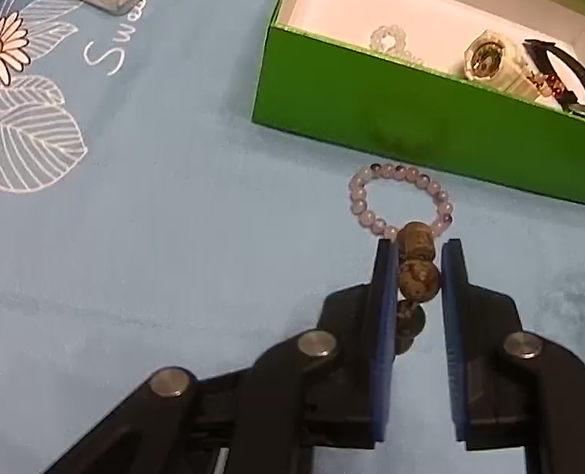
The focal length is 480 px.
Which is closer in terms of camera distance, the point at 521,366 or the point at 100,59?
the point at 521,366

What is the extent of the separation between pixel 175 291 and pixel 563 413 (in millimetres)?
186

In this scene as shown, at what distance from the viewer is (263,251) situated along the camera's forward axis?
23.8 cm

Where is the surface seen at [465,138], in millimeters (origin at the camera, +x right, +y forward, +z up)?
(96, 250, 54)

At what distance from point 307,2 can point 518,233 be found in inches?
8.93

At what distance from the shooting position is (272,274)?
0.233 metres

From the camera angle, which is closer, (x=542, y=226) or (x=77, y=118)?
(x=77, y=118)

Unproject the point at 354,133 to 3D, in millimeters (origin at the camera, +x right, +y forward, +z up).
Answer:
(35, 262, 58)

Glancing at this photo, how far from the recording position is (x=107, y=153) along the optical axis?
9.66 inches

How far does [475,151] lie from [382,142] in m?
0.055

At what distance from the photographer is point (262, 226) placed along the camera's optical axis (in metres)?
0.244

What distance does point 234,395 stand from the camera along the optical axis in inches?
3.30

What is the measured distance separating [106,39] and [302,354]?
27.4cm

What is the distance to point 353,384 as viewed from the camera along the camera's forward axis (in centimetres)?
8.0

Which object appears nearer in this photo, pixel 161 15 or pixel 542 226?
pixel 542 226

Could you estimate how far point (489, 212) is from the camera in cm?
27.3

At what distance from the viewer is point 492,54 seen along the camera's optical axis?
0.961ft
